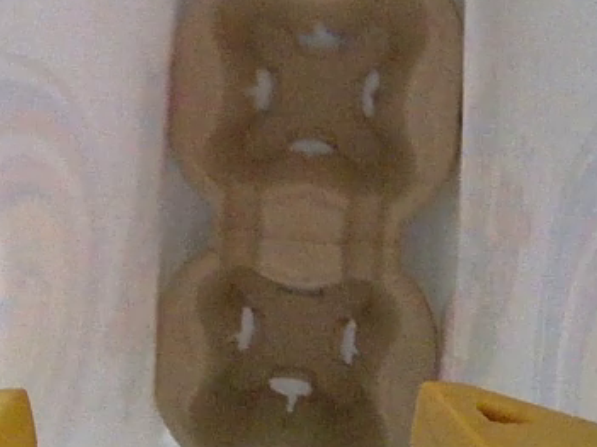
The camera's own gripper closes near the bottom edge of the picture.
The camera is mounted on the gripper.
Input: Give the depth of the brown cup carrier relative to the camera. Use a full sentence.
Output: The range from the camera to the brown cup carrier is 0.299 metres.
Input: The brown cup carrier: left or right of the hand? Use a full sentence.
Output: To bring the tool in line with the brown cup carrier, nudge it right.
